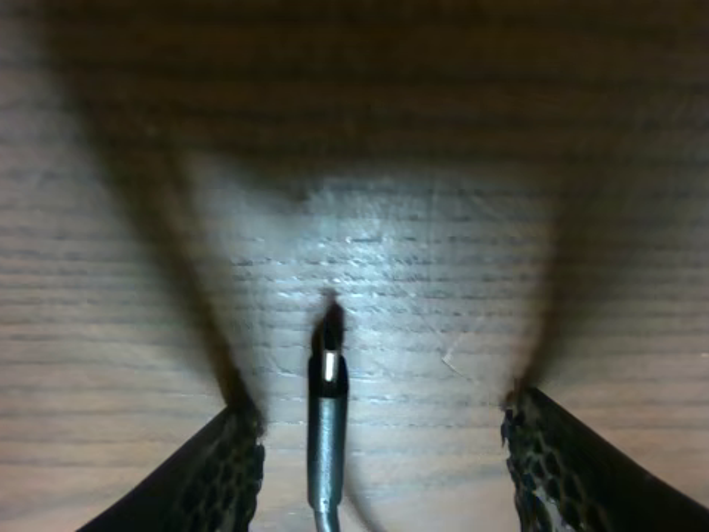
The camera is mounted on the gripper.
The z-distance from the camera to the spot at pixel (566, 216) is 6.8 centimeters.
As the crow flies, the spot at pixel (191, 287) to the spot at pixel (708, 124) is 7.5 centimeters.
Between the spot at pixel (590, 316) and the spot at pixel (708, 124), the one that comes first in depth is the spot at pixel (708, 124).
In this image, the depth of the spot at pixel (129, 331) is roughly 8.1 centimeters.
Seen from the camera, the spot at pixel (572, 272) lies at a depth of 7.6 centimeters.
